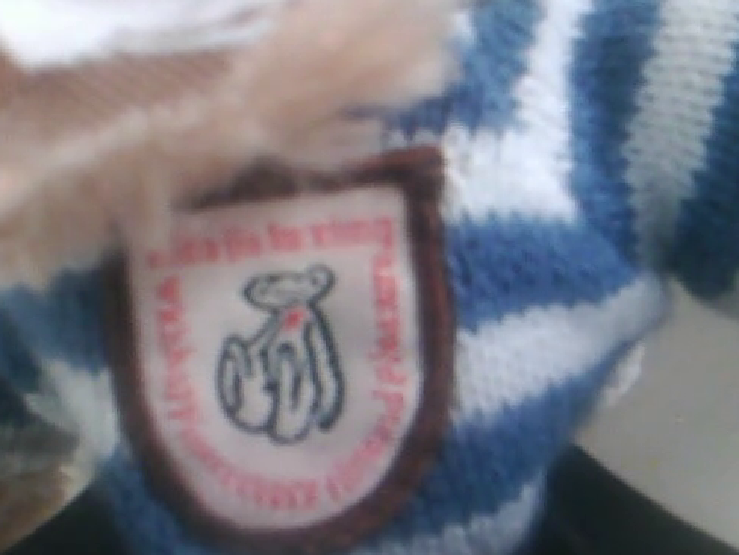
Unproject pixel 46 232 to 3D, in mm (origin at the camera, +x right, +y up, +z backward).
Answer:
(-29, 4, -65)

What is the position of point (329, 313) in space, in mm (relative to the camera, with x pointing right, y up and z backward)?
(-3, -3, -62)

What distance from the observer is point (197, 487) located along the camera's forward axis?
6.2cm

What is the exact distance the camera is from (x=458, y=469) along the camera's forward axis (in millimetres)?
64

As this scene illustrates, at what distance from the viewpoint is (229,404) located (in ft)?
0.204

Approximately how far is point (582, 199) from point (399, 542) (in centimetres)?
3.4

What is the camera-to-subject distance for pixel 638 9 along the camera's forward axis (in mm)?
70

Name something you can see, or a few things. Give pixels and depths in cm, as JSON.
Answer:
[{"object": "chest badge", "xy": [285, 357], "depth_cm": 6.2}]

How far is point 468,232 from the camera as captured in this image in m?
0.063

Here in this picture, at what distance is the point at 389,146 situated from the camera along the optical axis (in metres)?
0.063

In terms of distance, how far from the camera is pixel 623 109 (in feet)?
0.229

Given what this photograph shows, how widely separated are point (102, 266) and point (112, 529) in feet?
0.073

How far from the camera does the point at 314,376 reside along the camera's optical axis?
2.45 inches

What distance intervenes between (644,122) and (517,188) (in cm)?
1.5
